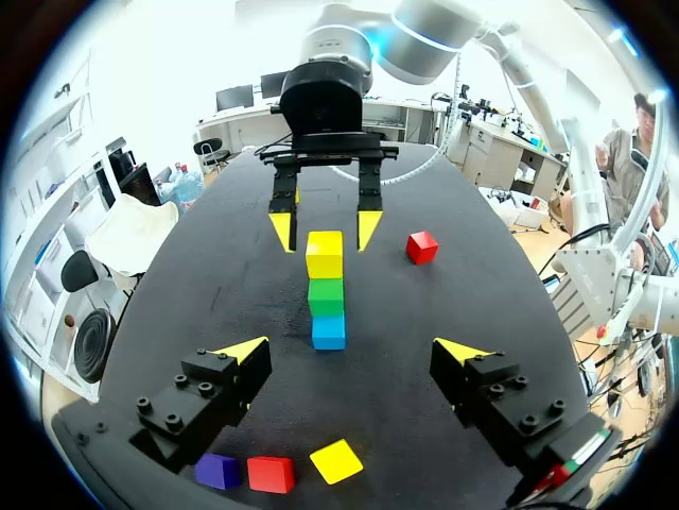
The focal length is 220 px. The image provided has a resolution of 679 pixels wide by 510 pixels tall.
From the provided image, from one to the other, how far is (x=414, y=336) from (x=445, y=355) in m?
0.148

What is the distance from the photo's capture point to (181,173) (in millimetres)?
1465

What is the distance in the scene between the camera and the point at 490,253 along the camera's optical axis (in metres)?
0.318

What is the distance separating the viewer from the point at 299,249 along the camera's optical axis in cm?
31.7

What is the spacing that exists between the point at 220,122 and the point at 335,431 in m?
2.948

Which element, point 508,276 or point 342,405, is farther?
point 508,276

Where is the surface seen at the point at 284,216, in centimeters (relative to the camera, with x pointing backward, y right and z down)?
(-20.0, -6.1, -4.1)

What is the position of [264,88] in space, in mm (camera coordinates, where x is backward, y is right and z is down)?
(-2097, -1096, -2197)

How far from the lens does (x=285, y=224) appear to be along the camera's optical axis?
0.201 m

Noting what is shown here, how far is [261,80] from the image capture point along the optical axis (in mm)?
2005

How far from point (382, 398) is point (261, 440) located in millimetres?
123

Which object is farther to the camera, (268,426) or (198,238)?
(198,238)

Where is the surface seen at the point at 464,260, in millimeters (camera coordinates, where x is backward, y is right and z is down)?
(-306, 172, 2)

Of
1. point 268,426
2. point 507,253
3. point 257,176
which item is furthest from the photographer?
point 257,176

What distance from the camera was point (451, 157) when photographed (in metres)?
2.126

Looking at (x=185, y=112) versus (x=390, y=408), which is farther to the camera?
(x=185, y=112)

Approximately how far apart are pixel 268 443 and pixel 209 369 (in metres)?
0.153

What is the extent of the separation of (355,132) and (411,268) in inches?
7.32

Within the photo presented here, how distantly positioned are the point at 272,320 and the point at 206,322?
8.9 cm

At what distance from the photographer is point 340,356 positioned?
0.211 meters

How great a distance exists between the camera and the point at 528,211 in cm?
157.3

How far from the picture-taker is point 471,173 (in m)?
1.799

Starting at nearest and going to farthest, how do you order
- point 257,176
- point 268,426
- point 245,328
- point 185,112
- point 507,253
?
1. point 268,426
2. point 245,328
3. point 507,253
4. point 257,176
5. point 185,112
